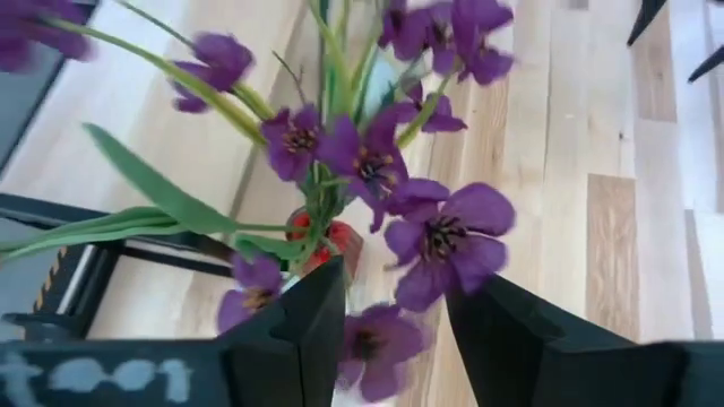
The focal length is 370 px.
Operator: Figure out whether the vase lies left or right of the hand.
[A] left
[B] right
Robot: [A]
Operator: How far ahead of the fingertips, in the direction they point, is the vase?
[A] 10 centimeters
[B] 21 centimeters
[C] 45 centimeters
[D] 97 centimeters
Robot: [B]
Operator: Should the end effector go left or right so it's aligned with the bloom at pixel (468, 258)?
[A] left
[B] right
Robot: [B]
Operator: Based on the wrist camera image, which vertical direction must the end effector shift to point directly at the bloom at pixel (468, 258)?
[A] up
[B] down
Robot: [A]
